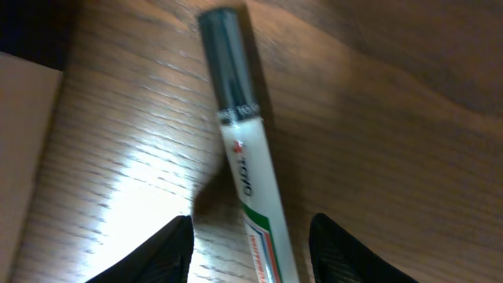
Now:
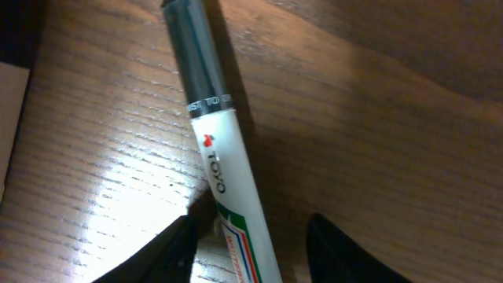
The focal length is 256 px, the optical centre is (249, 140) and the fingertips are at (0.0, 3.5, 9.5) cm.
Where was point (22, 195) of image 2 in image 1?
[50, 191]
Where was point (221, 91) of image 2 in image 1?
[250, 100]
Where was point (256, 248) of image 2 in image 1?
[277, 245]
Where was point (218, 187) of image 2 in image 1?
[245, 190]
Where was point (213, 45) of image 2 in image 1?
[245, 57]
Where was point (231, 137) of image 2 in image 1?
[259, 145]
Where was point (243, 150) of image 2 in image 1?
[269, 157]
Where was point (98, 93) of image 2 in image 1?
[129, 96]
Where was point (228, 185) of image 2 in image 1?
[255, 189]
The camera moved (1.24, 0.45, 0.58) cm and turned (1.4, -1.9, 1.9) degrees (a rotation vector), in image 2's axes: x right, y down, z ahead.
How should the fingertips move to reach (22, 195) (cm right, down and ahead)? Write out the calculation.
Match in image 1: (50, 191)
Lens distortion: small
With the camera's turn undone = (50, 191) rotated by (-1.4, 1.9, -1.9) degrees = (64, 203)
Parallax in x = 64 − 22 = 42 px
Pixels from centre = 64 − 249 = -185 px
Depth = (focal length × move right − pixels from centre × move ahead) ÷ parallax = (256 × 1.24 − (-185) × 0.58) ÷ 42 = (317.44 − (-107.3)) ÷ 42 = 424.74 ÷ 42 = 10.1 cm
Right of the camera = (x − centre x) × depth ÷ focal length = (22 − 249) × 10.1 ÷ 256 = -9.0 cm
Down from the camera = (y − centre y) × depth ÷ focal length = (195 − 140) × 10.1 ÷ 256 = 2.2 cm
From the fingertips = (right, down, depth) − fingertips = (-9.0, 2.2, 10.1) − (0.0, 3.5, 9.5) = (-9.0, -1.3, 0.6) cm
Between the fingers? no
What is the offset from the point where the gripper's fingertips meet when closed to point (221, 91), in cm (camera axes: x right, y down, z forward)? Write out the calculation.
Match in image 1: (250, 100)
Lens distortion: small
With the camera's turn undone = (250, 100) rotated by (-1.4, 1.9, -1.9) degrees = (257, 106)
Parallax in x = 257 − 221 = 36 px
Pixels from centre = 257 − 249 = 8 px
Depth = (focal length × move right − pixels from centre × move ahead) ÷ parallax = (256 × 1.24 − 8 × 0.58) ÷ 36 = (317.44 − 4.64) ÷ 36 = 312.8 ÷ 36 = 8.7 cm
Right of the camera = (x − centre x) × depth ÷ focal length = (221 − 249) × 8.7 ÷ 256 = -1.0 cm
Down from the camera = (y − centre y) × depth ÷ focal length = (91 − 140) × 8.7 ÷ 256 = -1.7 cm
From the fingertips = (right, down, depth) − fingertips = (-1.0, -1.7, 8.7) − (0.0, 3.5, 9.5) = (-1.0, -5.2, -0.8) cm
Between the fingers? no
